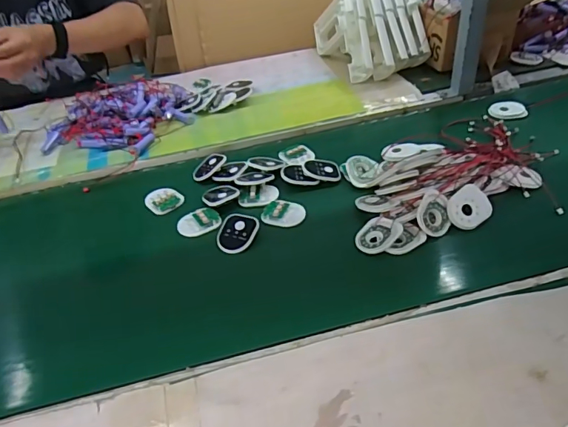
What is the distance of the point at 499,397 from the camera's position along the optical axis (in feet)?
1.29

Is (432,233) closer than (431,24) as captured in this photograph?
Yes

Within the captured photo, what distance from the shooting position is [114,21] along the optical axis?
0.99m

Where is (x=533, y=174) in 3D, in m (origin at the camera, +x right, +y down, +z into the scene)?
(0.344, -0.054, 0.624)

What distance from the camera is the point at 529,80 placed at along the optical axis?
0.84 metres

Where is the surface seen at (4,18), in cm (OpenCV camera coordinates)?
(-62.5, -43.4, 100.9)

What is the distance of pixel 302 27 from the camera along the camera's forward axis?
1.17 meters

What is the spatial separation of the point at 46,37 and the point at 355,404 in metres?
0.82

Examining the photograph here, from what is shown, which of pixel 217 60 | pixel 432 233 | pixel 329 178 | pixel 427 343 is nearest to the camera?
pixel 427 343

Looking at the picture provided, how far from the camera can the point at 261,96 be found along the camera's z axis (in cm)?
84.7

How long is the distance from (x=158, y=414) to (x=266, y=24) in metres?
1.00

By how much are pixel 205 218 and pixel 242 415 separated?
287 millimetres

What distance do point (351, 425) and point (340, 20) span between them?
78.6 centimetres

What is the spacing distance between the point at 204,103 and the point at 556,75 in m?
0.66

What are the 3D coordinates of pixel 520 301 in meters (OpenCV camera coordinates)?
(0.245, 0.091, 0.469)

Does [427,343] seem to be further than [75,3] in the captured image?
No

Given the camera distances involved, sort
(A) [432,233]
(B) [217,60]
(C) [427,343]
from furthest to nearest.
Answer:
(B) [217,60] → (A) [432,233] → (C) [427,343]

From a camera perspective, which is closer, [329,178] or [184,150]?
[329,178]

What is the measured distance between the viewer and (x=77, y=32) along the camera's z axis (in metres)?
0.95

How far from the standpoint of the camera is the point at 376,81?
88.8 cm

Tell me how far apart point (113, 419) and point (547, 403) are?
381 millimetres

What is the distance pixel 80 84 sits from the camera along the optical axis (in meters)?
1.18

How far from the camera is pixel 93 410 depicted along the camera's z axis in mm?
415
